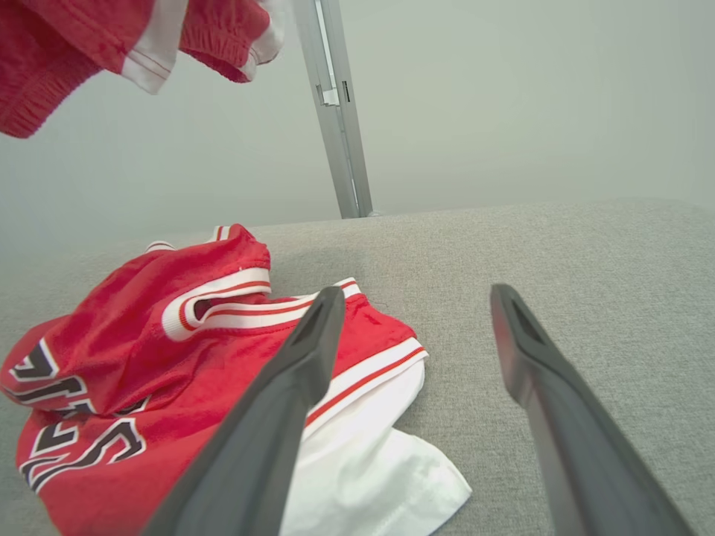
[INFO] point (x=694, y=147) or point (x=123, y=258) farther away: point (x=694, y=147)
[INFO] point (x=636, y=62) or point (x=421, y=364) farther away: point (x=636, y=62)
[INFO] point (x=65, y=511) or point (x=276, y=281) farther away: point (x=276, y=281)
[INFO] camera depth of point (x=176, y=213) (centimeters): 86.9
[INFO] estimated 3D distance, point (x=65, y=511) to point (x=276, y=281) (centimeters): 21.5
